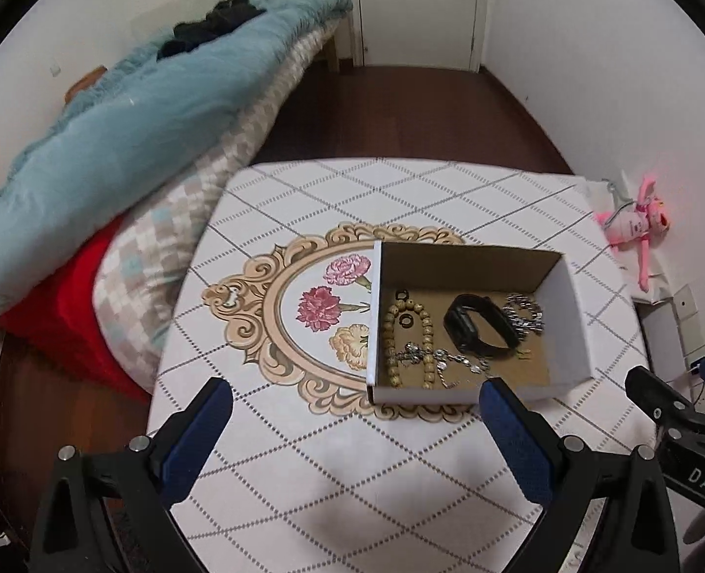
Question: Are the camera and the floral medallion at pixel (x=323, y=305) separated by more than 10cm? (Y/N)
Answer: Y

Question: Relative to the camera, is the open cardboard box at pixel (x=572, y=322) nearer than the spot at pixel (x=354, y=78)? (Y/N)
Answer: Y

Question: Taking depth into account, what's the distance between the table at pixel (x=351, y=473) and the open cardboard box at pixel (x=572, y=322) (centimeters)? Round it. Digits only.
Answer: 23

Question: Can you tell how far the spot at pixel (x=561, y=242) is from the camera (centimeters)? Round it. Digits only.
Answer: 32

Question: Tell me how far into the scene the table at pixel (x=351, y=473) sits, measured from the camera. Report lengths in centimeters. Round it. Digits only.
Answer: 21

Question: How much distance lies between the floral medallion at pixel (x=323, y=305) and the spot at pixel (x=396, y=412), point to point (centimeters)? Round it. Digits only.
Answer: 12

